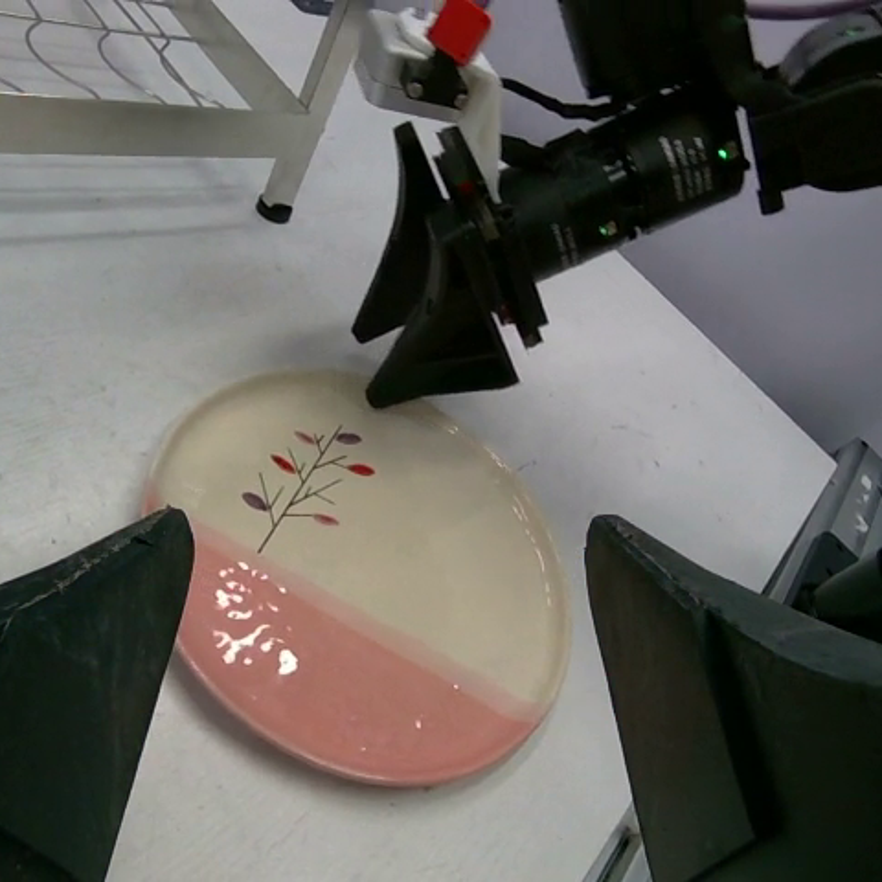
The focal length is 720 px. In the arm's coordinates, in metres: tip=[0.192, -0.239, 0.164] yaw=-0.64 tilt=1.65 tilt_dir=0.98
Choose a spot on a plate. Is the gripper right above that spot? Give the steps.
Plate: at (361, 572)
Where the gripper would land: (184, 775)
Offset right in the image ≈ 0.057 m
Offset up in the image ≈ 0.100 m
Image right, in the arm's axes = (cos(yaw), sin(yaw)) = (cos(-0.64), sin(-0.64)) = (0.802, -0.597)
Image up, in the arm's axes = (-sin(yaw), cos(yaw)) = (0.597, 0.802)
Move = offset right × image right + offset up × image up = 0.057 × (0.802, -0.597) + 0.100 × (0.597, 0.802) = (0.105, 0.046) m
New position = tip + move = (0.192, -0.239) + (0.105, 0.046) = (0.297, -0.193) m
Distance to move = √(0.105² + 0.046²) = 0.115 m
Lined up (within 0.02 m)? 0.115 ≥ 0.02, so no
